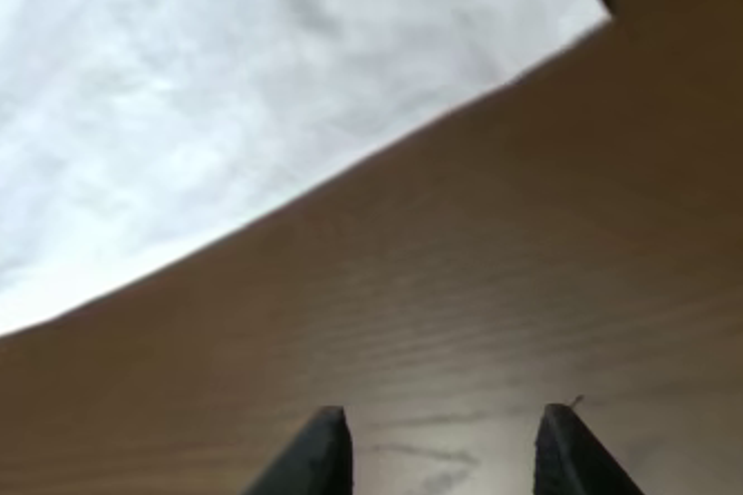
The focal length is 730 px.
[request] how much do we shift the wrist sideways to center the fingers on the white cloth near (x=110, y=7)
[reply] 0.142 meters left
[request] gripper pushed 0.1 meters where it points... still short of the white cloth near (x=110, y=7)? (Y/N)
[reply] Y
